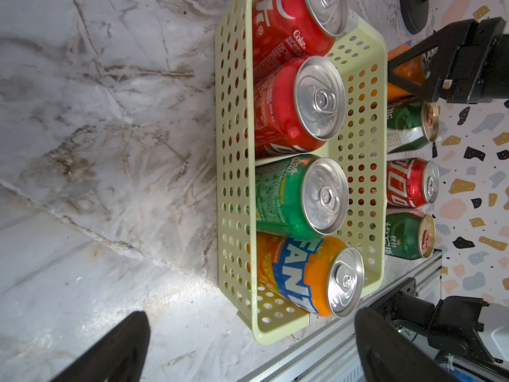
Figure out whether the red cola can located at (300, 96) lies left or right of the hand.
right
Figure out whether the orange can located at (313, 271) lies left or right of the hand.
right
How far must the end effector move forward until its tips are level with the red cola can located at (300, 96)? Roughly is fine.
~0.10 m
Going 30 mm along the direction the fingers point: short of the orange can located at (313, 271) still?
yes
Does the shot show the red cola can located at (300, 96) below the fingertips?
no
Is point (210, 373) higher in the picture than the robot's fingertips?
no
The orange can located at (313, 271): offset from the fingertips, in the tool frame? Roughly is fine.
right by 0.05 m / down by 0.04 m / forward by 0.06 m
